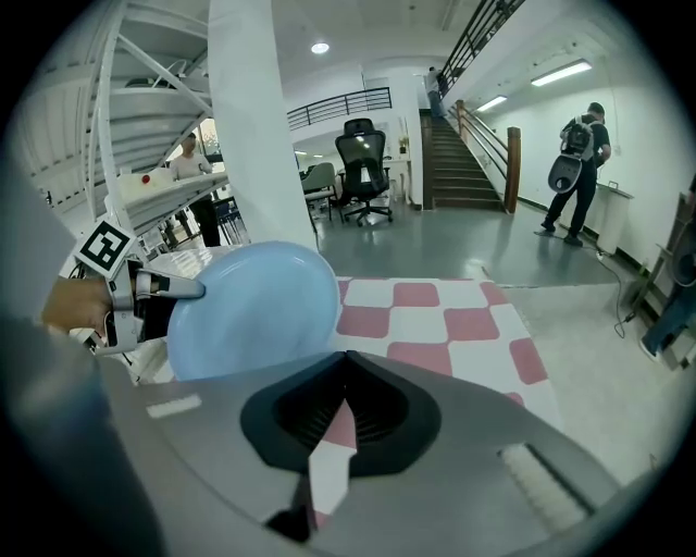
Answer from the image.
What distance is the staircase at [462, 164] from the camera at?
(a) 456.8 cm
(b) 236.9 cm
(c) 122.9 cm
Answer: (b) 236.9 cm
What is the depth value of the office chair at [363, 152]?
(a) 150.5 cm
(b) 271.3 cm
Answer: (a) 150.5 cm
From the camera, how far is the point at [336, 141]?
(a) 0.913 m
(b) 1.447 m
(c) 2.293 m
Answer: (b) 1.447 m
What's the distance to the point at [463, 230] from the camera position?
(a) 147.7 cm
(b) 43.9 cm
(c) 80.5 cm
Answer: (a) 147.7 cm
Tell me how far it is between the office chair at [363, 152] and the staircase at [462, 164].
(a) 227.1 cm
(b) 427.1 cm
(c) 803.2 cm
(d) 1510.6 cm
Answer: (a) 227.1 cm
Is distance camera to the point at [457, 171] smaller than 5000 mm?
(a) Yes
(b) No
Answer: (a) Yes
